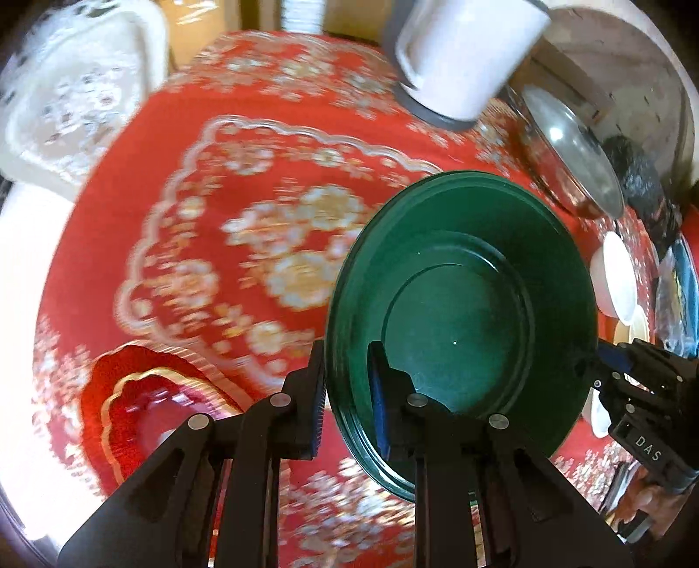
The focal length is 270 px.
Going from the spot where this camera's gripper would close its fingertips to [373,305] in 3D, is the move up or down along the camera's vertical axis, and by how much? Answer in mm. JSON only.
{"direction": "up", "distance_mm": 25}

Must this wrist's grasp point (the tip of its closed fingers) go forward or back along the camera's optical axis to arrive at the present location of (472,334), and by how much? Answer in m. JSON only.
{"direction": "forward", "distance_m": 0.029}

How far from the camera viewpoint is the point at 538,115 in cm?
30.5

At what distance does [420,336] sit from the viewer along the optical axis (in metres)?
0.153

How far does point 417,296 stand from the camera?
15.5 cm

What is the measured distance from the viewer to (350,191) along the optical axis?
0.264 metres

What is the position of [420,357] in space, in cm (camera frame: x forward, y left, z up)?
(15.2, -4.4, -4.2)

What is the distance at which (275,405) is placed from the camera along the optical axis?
0.244 ft

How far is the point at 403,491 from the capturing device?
3.43 inches

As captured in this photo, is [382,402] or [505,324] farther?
[505,324]

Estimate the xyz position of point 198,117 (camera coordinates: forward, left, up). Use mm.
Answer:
(264, 195, 221)

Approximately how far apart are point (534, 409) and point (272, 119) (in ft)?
1.258

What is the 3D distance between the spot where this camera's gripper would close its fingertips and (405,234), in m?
0.071

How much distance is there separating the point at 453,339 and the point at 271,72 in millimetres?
422

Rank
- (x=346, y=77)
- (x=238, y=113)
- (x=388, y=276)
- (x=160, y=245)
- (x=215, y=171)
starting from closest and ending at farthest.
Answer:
(x=388, y=276) < (x=160, y=245) < (x=215, y=171) < (x=238, y=113) < (x=346, y=77)

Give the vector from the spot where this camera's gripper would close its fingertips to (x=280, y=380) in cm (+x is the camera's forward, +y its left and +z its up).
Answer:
(8.3, 5.5, -4.5)

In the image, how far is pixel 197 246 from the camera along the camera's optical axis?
0.227 metres

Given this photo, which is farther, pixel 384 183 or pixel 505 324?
pixel 384 183

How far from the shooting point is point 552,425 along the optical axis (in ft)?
0.377

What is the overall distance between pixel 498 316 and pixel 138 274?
31.8 cm

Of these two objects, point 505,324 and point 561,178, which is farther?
point 561,178

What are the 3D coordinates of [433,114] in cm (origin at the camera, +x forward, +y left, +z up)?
(30.0, -11.9, 23.4)

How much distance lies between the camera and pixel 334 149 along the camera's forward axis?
0.274m

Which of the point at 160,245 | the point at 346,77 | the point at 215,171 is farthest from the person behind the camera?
the point at 346,77

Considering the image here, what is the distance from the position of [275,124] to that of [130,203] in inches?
7.71

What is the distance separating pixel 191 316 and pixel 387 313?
0.572 feet

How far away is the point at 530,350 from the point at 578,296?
0.053 m
